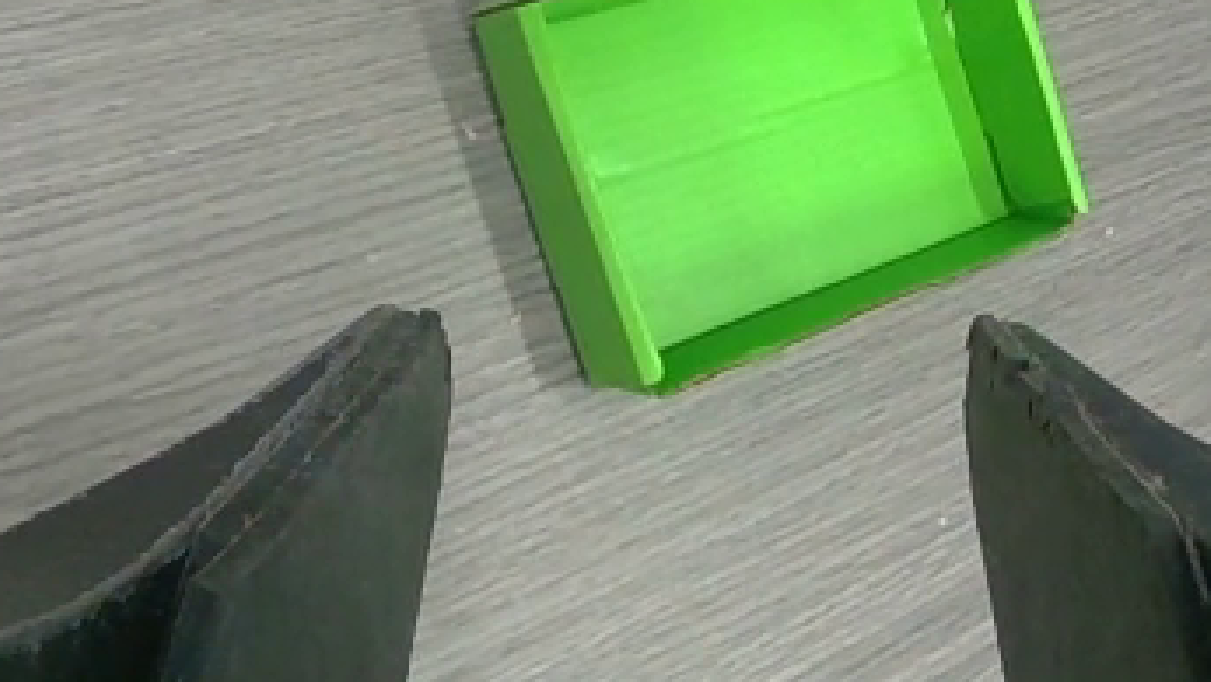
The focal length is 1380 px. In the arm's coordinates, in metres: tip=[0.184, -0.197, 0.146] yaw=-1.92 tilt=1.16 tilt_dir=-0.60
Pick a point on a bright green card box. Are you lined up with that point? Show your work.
Bright green card box: at (782, 117)
Where the gripper would land if it went straight down: (367, 404)
Gap right in the picture ≈ 0.090 m
Gap up in the picture ≈ 0.068 m
Picture right, in the arm's axes = (cos(yaw), sin(yaw)) = (cos(-1.92), sin(-1.92)) = (-0.342, -0.940)
Picture up, in the arm's axes = (-sin(yaw), cos(yaw)) = (0.940, -0.342)
Move = gap right × picture right + gap up × picture up = 0.090 × (-0.342, -0.940) + 0.068 × (0.940, -0.342) = (0.033, -0.108) m
Target = tip + move = (0.184, -0.197) + (0.033, -0.108) = (0.217, -0.305) m
Distance to move = √(0.033² + (-0.108)²) = 0.113 m
Lined up (within 0.02 m)? 0.113 ≥ 0.02, so no
